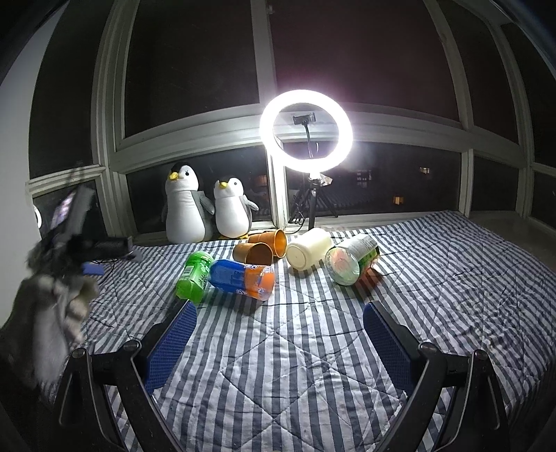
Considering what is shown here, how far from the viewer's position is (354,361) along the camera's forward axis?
0.250 m

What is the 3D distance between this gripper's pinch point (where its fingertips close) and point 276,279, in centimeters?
34.6

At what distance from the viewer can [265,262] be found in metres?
0.510

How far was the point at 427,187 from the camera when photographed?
2.531 feet

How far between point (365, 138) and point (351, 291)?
57.9 centimetres

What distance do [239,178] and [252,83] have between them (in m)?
0.373

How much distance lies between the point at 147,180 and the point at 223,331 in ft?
2.592

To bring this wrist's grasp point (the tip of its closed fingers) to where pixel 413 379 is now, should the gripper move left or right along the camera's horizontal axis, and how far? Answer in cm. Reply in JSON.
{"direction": "right", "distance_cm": 4.8}

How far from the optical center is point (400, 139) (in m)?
0.665

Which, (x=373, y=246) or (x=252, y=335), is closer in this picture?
(x=252, y=335)

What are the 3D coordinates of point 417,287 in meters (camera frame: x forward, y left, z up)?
(0.372, -0.288, -0.096)

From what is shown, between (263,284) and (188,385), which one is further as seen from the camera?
(263,284)

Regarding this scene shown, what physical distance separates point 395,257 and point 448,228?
30.0 centimetres

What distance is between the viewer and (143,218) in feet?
2.817

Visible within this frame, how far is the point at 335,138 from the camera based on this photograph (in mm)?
662

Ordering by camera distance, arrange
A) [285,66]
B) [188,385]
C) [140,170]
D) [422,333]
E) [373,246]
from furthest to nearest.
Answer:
[140,170]
[285,66]
[373,246]
[422,333]
[188,385]

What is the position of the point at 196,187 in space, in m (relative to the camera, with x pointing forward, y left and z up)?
(0.704, 0.293, 0.189)

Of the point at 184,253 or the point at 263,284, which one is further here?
the point at 184,253

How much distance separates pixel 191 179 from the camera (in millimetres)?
680

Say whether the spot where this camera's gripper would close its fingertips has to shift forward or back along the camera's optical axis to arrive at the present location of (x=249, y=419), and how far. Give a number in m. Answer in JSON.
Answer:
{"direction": "forward", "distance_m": 0.052}

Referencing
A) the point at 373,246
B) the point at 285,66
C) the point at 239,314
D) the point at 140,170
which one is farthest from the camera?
the point at 140,170

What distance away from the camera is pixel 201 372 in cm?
24.7

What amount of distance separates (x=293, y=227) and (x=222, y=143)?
403 millimetres

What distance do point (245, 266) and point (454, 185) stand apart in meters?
1.032

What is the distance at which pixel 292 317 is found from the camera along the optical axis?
351mm

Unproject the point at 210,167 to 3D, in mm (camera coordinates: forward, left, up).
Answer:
(766, 267, 286)

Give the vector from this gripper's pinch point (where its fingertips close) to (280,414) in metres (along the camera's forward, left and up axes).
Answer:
(0.059, 0.000, -0.164)
